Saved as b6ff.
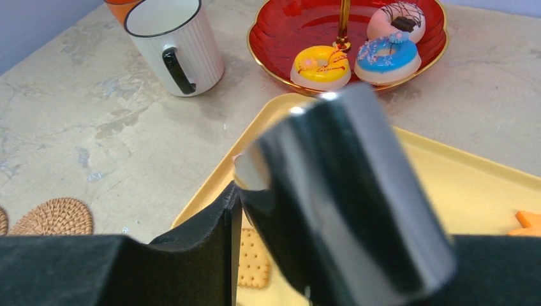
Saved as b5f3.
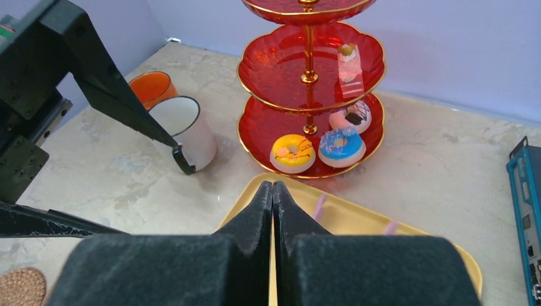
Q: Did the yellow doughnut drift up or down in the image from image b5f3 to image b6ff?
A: up
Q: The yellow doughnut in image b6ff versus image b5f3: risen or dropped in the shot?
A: risen
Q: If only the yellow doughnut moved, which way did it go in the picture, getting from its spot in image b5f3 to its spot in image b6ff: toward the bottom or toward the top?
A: toward the top
